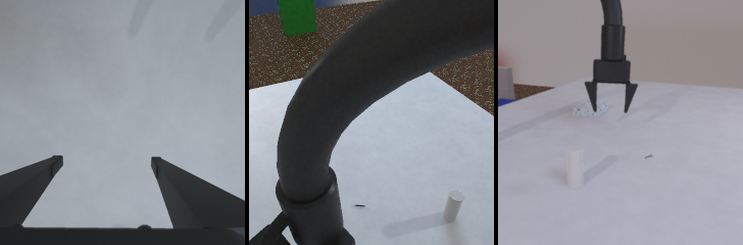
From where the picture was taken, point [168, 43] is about 6.3 in away.
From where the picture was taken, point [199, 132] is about 7.1 in away.
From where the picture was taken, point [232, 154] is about 7.3 in away.
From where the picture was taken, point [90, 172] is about 7.6 in away.
